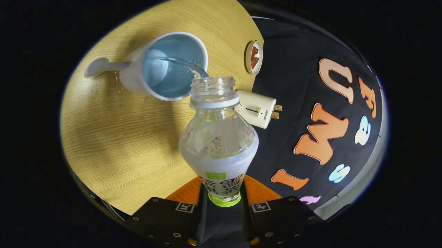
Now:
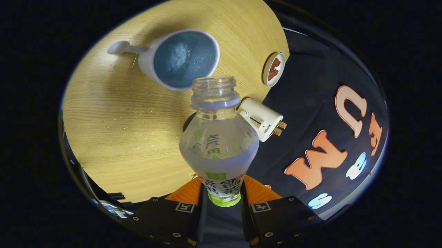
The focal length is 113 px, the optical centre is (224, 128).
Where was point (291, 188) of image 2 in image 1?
[306, 167]
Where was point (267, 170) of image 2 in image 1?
[276, 154]
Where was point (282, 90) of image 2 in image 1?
[267, 74]
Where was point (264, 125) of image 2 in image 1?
[261, 112]
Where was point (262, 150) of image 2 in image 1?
[266, 136]
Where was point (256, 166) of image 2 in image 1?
[264, 152]
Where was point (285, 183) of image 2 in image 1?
[297, 163]
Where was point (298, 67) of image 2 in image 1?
[275, 49]
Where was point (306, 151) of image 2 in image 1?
[308, 127]
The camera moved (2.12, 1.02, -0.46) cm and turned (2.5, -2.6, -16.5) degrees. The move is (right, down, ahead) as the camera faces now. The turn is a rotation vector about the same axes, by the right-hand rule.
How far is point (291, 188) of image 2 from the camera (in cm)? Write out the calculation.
In image 1: (306, 167)
Lens distortion: too large to triangulate
Depth by eye ≈ 50.3 cm
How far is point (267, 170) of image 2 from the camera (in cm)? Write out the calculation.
In image 1: (276, 154)
Lens distortion: too large to triangulate
Depth by eye ≈ 59.7 cm
